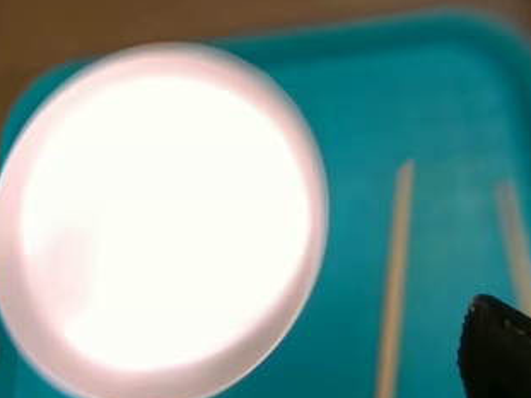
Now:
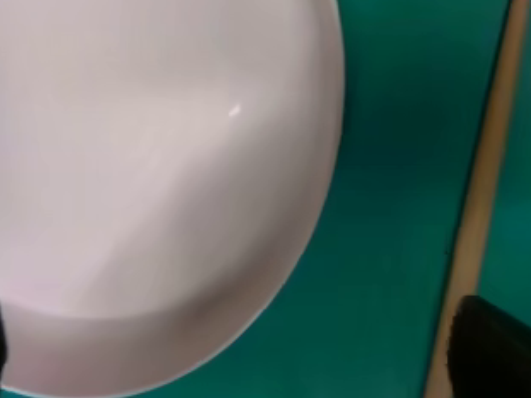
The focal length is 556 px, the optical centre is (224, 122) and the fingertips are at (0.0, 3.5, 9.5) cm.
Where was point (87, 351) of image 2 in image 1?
[153, 382]
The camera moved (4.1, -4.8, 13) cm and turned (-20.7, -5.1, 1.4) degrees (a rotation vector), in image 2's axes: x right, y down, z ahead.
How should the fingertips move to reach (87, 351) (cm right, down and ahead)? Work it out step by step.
Same point in image 1: (153, 382)
Lens distortion: small
With the camera's turn undone = (153, 382) rotated by (20.7, 5.1, -1.4) degrees = (211, 164)
Parallax in y = 164 − 351 = -187 px
Pixels from centre = 164 − 122 = 42 px
Depth = (focal length × move down − pixels from centre × move ahead) ÷ parallax = (556 × (-4.8) − 42 × 13) ÷ (-187) = (-2668.8 − 546) ÷ (-187) = -3214.8 ÷ (-187) = 17.2 cm
Right of the camera = (x − centre x) × depth ÷ focal length = (87 − 224) × 17.2 ÷ 556 = -4.2 cm
Down from the camera = (y − centre y) × depth ÷ focal length = (351 − 122) × 17.2 ÷ 556 = 7.1 cm
Offset = (right, down, depth) − fingertips = (-4.2, 7.1, 17.2) − (0.0, 3.5, 9.5) = (-4.2, 3.6, 7.7) cm
If I closed now, would that point be between the fingertips? no
